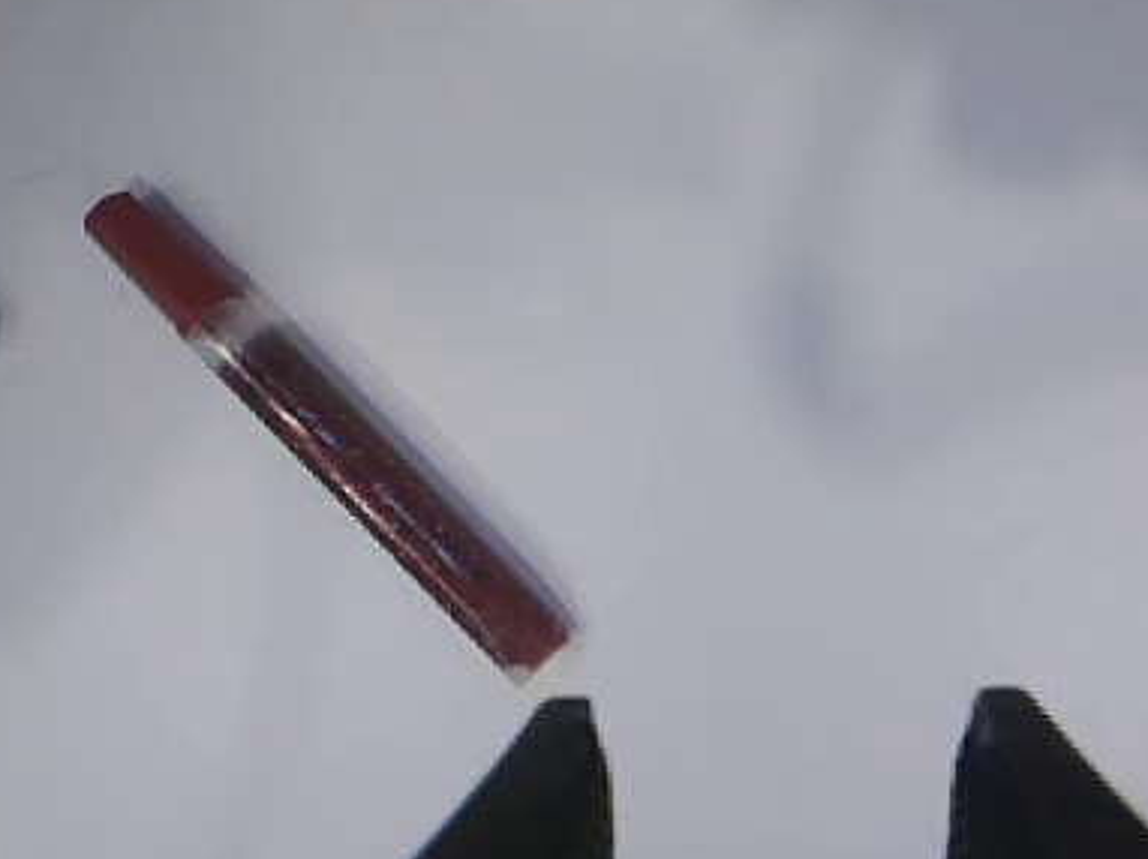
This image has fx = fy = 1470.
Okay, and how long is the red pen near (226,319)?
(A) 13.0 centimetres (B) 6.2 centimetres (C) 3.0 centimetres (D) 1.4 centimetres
(A) 13.0 centimetres
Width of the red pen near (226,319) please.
1.7 centimetres
